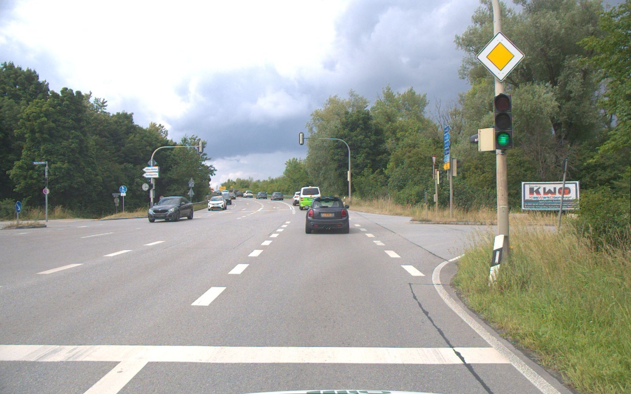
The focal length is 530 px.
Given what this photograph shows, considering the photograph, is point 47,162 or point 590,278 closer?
point 590,278

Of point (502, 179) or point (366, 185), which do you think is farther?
point (366, 185)

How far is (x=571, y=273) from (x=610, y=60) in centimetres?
746

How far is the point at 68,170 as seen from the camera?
45861 mm

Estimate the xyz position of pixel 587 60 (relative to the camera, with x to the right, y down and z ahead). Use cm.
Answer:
(688, -328, 1369)

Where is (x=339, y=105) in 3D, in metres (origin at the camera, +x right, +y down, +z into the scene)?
(2.61, -11.54, 72.56)

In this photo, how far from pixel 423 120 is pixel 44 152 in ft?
159

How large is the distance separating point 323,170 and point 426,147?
16.6 meters

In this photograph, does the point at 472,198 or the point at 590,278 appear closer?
the point at 590,278

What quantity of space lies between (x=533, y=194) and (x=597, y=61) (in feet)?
75.3

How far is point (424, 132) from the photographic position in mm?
69878

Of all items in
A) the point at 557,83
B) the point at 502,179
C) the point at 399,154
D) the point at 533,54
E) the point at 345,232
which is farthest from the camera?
the point at 399,154

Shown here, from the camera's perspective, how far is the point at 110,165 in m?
64.4

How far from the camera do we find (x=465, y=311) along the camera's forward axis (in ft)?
23.6

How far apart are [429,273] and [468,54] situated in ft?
13.4

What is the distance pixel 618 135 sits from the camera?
458 inches

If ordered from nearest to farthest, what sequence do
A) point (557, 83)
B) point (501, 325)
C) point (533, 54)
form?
point (501, 325) < point (533, 54) < point (557, 83)

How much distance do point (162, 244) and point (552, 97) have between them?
3106cm

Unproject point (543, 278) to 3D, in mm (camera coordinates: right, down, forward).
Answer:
(3214, 1171, 7664)

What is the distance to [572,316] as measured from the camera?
19.7ft

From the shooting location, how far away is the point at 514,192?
3714 centimetres

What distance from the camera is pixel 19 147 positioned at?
49.0 m

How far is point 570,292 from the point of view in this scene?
7.05 meters
